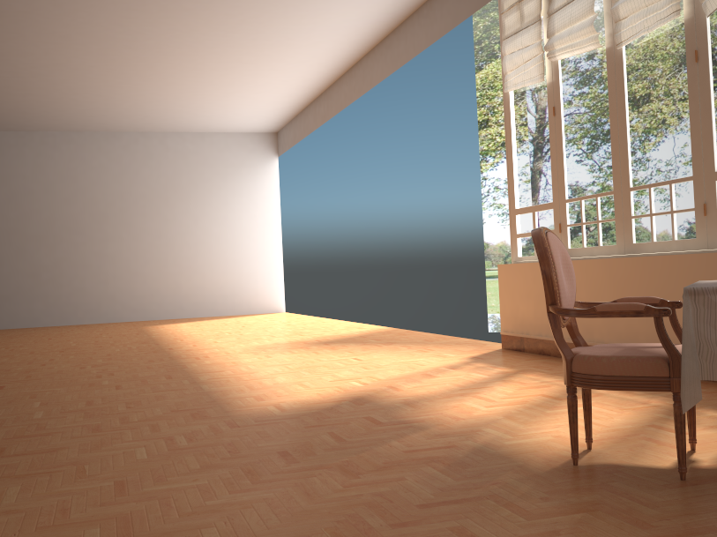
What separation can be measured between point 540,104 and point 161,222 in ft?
36.6

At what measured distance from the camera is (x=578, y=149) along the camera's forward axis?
6.44 m

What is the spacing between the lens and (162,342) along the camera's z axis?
10.1 m

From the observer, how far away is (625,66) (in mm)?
5843

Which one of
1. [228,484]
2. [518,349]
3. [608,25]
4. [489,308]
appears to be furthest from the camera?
[489,308]

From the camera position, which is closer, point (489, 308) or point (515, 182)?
point (515, 182)

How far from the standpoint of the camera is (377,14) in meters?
9.76

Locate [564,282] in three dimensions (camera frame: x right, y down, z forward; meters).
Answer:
(0.82, 0.06, 3.15)

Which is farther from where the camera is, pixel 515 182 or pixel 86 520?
pixel 515 182

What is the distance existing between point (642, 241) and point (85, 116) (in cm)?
1176

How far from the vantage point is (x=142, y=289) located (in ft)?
53.6

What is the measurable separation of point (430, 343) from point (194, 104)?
7.85m

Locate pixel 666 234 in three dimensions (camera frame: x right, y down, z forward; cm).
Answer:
(213, -24, 552)

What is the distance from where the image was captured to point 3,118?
14.4m

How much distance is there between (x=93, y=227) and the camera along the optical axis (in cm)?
1605

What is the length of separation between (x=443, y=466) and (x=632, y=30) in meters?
3.93

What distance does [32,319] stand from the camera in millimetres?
15639

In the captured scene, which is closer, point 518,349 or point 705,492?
point 705,492

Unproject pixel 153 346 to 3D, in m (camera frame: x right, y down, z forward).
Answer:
(-2.55, 0.96, 9.63)

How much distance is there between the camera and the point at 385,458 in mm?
3263

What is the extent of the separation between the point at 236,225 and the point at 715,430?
14185 millimetres

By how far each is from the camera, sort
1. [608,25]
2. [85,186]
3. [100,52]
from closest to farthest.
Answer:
[608,25]
[100,52]
[85,186]

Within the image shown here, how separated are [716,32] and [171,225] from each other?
1314cm
